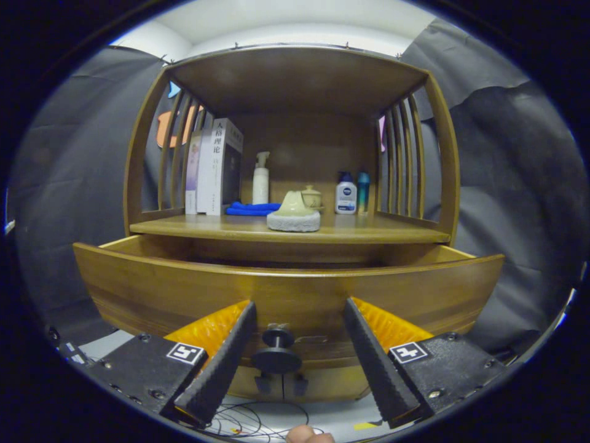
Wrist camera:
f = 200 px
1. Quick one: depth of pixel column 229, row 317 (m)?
0.111 m
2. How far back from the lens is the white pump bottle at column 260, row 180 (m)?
0.541 m
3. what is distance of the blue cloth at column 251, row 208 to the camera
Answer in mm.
448 mm
